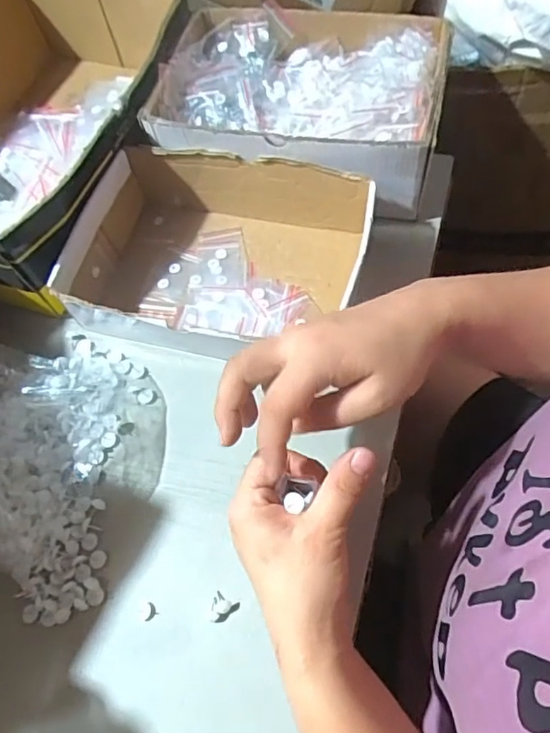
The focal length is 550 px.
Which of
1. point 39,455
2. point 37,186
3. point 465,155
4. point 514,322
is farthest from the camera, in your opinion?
point 465,155

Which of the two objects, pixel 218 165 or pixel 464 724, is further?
pixel 218 165

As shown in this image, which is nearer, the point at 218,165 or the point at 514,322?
the point at 514,322

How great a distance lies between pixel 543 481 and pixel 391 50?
40.4 cm

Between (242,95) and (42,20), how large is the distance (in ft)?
0.931

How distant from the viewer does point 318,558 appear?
0.297m

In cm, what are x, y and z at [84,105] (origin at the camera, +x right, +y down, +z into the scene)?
(-21.3, -29.2, 61.1)

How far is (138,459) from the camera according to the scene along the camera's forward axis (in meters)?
0.436

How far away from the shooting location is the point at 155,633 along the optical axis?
37.6cm

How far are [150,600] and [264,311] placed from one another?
24.4cm

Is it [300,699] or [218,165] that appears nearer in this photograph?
[300,699]

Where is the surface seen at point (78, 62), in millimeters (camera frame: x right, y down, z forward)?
(-236, -365, 657)

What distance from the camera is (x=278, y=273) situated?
1.641 feet

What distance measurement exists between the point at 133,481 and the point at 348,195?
0.300m

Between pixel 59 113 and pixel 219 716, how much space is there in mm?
611

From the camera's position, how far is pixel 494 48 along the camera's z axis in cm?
52.5

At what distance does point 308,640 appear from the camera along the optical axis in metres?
0.286

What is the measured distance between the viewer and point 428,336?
305 millimetres

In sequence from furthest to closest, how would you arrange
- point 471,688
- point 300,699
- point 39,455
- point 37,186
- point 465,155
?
1. point 465,155
2. point 37,186
3. point 39,455
4. point 300,699
5. point 471,688

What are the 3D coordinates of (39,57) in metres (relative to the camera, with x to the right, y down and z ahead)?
(-0.275, -0.362, 0.641)

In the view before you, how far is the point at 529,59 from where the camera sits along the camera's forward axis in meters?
0.510

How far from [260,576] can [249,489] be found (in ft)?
0.160

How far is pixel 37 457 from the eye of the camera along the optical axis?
0.431 metres
